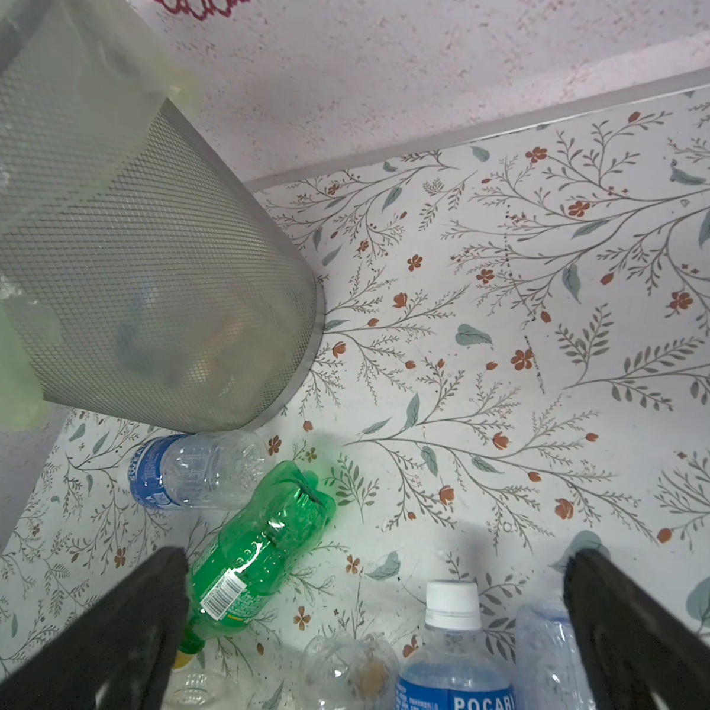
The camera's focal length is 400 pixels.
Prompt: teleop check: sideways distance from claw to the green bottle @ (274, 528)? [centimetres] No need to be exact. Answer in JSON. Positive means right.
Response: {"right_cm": -8}

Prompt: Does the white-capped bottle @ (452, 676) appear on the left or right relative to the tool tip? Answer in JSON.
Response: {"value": "right"}

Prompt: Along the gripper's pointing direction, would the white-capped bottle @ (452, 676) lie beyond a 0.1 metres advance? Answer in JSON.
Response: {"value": false}

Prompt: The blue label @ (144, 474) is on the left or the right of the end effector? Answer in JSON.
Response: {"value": "left"}

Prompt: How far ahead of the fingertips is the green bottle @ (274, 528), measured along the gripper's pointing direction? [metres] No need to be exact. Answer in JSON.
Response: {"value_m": 0.14}

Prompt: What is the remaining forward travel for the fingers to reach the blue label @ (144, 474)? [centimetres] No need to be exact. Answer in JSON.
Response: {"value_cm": 21}

